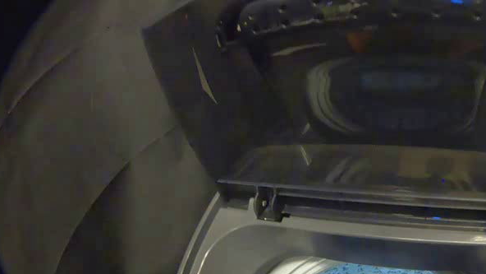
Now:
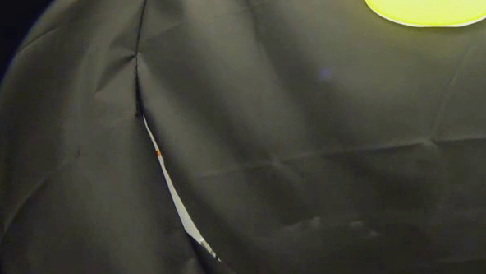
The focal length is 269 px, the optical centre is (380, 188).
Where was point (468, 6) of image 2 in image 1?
out of view
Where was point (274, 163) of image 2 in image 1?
hidden
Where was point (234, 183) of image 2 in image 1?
hidden
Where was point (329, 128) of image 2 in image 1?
out of view
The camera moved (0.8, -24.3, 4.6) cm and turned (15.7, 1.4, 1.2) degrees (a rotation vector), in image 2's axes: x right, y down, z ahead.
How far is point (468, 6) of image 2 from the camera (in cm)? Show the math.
Match in image 1: out of view, so can't triangulate
Depth: about 41.3 cm
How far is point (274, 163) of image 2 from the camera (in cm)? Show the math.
Match in image 1: hidden, so can't triangulate
Depth: about 54.1 cm
